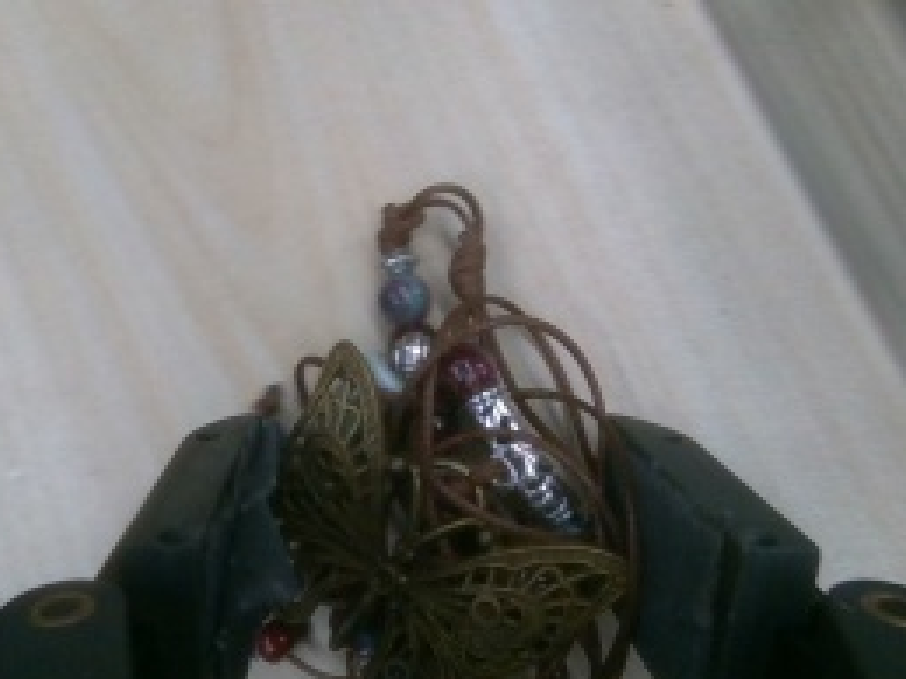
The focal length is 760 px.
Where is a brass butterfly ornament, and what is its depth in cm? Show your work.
Location: (456, 498)
Edge pixels: (274, 496), (633, 531)
Apparent size = sqrt((633 - 274)^2 + (531 - 496)^2) = 361 px
Real size ≈ 4.2 cm
Distance from the camera = focal length * real size / apparent size = 760 * 4.2 / 361 = 8.8 cm
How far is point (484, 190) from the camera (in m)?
0.115
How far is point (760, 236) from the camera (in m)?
0.109
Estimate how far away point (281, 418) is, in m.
0.112
